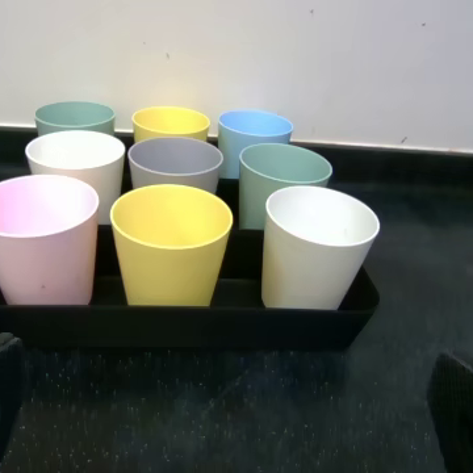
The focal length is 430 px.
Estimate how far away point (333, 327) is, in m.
0.272
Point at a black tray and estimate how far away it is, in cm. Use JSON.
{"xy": [233, 323], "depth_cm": 26.7}
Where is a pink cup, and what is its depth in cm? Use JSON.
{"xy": [34, 210], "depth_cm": 27.9}
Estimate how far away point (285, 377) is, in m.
0.270
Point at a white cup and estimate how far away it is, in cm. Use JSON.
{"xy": [323, 225], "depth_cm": 29.6}
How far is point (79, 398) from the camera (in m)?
0.247
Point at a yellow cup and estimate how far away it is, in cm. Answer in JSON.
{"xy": [171, 218], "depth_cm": 29.6}
